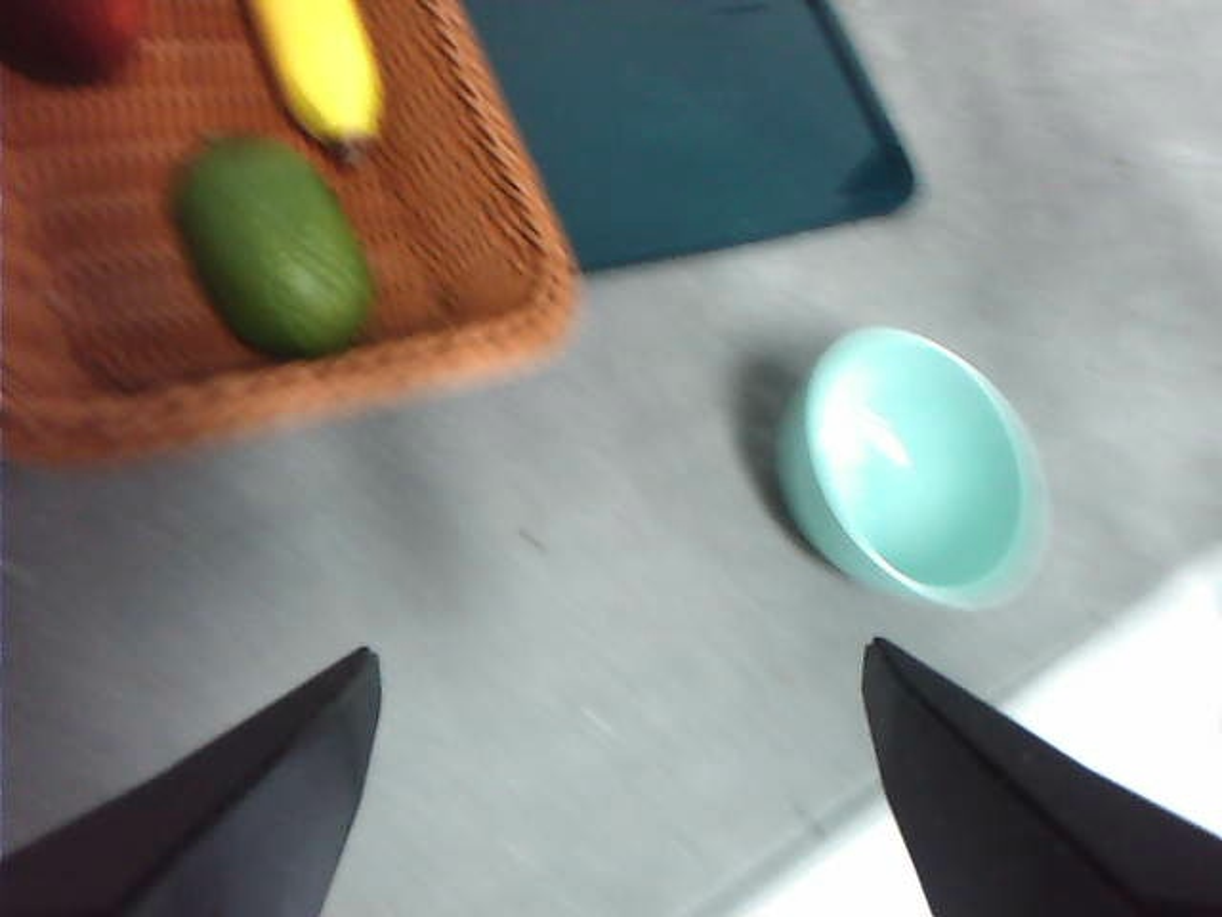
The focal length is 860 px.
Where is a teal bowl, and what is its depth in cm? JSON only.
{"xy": [913, 465], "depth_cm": 43.8}
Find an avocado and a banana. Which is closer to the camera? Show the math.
Avocado: at (277, 245), depth ≈ 27.7 cm
Banana: at (321, 63), depth ≈ 32.7 cm
Comparison: 27.7 < 32.7
Closer to the camera: avocado
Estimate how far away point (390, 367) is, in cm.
28.2
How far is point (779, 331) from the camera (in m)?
0.444
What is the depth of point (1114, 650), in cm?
46.9
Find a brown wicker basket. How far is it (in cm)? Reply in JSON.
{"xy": [516, 230], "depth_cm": 32.8}
